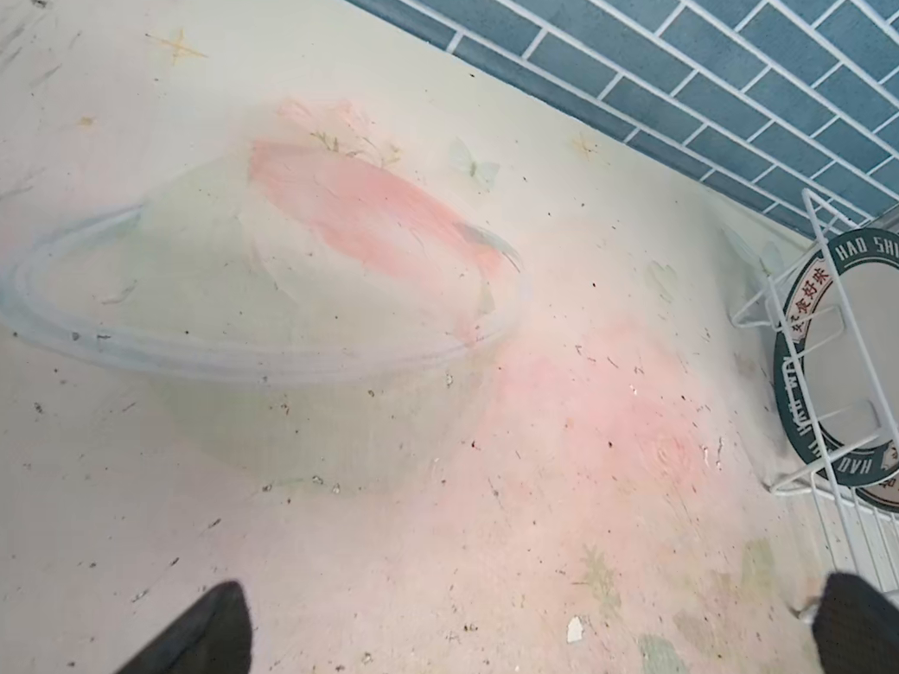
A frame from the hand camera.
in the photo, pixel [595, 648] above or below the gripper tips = below
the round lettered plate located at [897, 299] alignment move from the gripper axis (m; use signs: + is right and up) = [+0.265, -0.117]
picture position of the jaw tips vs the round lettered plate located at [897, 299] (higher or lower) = lower
